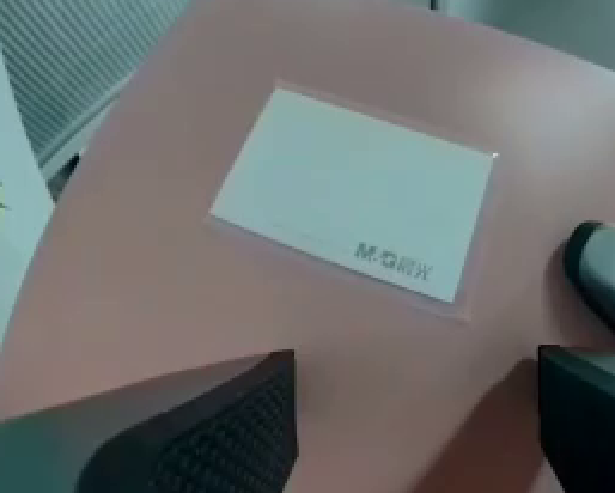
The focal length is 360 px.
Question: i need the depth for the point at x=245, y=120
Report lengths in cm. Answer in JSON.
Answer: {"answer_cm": 11.7}

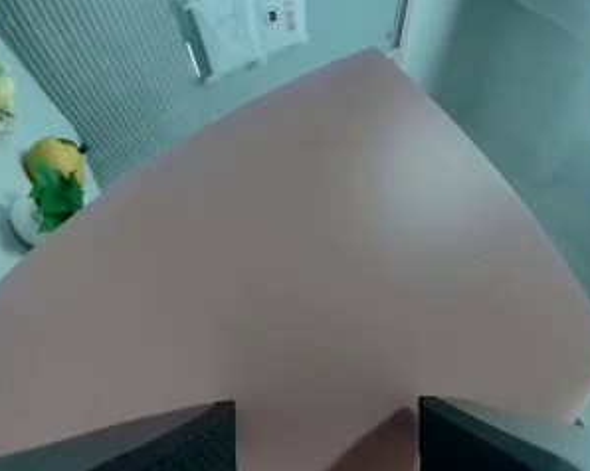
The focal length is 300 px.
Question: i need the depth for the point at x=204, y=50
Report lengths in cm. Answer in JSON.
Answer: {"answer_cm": 104.9}

